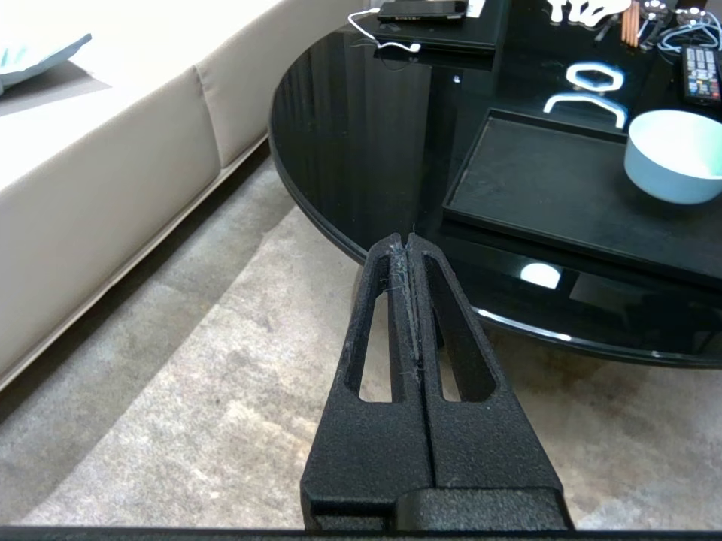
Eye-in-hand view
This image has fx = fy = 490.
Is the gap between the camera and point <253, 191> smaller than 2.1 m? yes
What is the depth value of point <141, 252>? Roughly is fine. about 1.02 m
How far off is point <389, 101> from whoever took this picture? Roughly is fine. about 0.77 m
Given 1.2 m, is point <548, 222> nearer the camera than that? yes
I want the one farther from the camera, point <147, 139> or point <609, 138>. point <147, 139>
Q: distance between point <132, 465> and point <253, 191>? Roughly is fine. about 0.75 m
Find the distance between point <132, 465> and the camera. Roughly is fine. about 0.81 m
